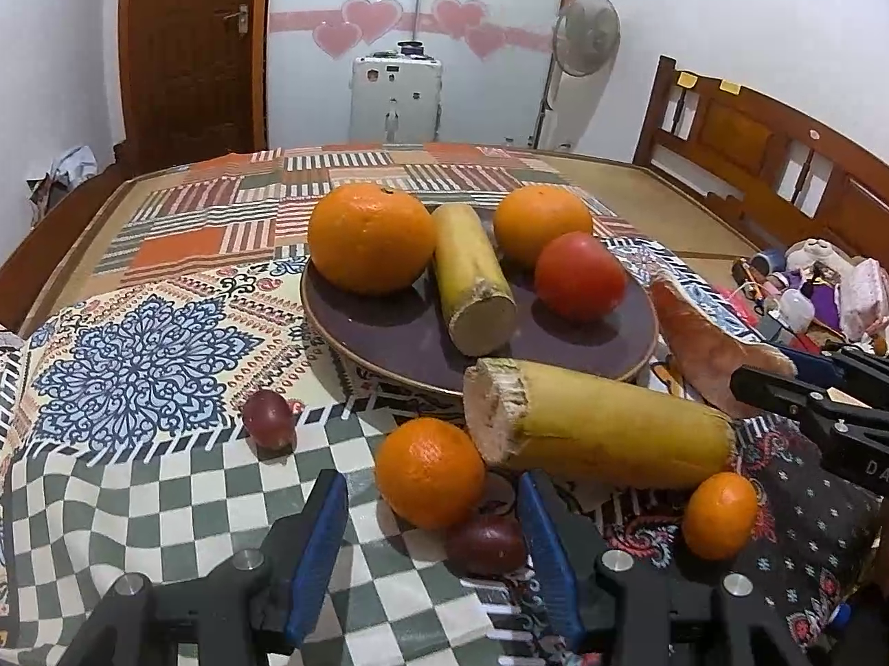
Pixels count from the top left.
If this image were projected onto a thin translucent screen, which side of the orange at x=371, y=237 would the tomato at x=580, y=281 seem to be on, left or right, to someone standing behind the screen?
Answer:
left
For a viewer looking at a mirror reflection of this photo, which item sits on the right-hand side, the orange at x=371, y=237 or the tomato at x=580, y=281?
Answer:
the orange
